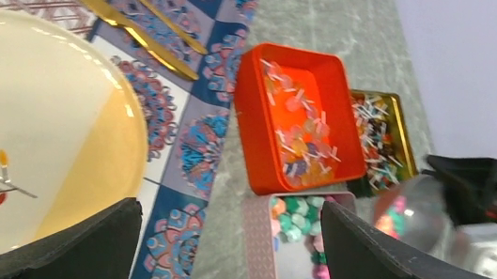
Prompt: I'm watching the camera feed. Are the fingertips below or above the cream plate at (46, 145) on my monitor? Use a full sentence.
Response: In the image, the fingertips are below the cream plate at (46, 145).

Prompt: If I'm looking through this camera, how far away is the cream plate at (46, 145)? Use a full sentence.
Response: Relative to the camera, the cream plate sits at a depth of 310 millimeters.

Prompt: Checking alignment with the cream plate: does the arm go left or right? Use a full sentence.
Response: With the gripper as reference, the cream plate sits to the left.

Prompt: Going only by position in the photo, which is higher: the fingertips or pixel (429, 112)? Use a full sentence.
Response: In the photo, pixel (429, 112) appears higher than the fingertips.

